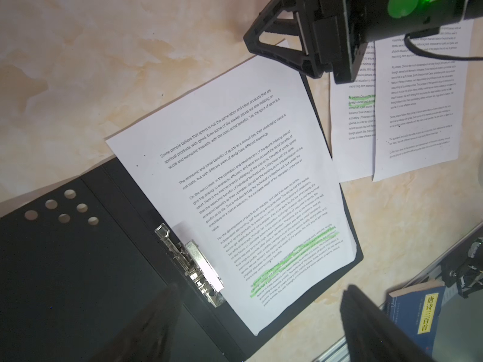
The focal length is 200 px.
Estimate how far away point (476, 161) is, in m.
0.410
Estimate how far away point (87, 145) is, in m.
0.185
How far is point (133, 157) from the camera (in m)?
0.197
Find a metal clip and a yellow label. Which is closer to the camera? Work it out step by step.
Metal clip: at (188, 255), depth ≈ 22.5 cm
Yellow label: at (429, 307), depth ≈ 40.9 cm
Comparison: 22.5 < 40.9
Closer: metal clip
